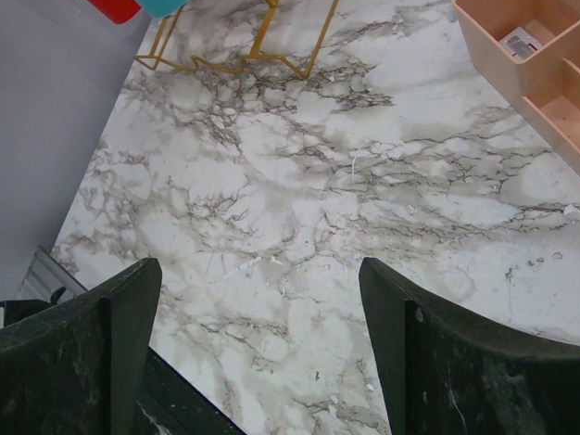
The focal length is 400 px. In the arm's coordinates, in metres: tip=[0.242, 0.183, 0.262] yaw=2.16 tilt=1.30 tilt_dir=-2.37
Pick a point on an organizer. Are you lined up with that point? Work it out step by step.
Organizer: pixel (574, 69)
Where the gripper would land, going straight down: (434, 325)
Error right in the image: about 0.136 m
Error up in the image: about 0.155 m
Image right, in the arm's axes = (cos(yaw), sin(yaw)) = (cos(2.16), sin(2.16)) = (-0.556, 0.831)
Image up, in the arm's axes = (-sin(yaw), cos(yaw)) = (-0.831, -0.556)
Move = error right * image right + error up * image up = 0.136 * (-0.556, 0.831) + 0.155 * (-0.831, -0.556) = (-0.204, 0.027) m
Target = tip + move = (0.242, 0.183) + (-0.204, 0.027) = (0.038, 0.210) m
Length of the move = sqrt((-0.204)^2 + 0.027^2) = 0.206 m
Lined up (within 0.02 m)? 0.206 >= 0.02, so no
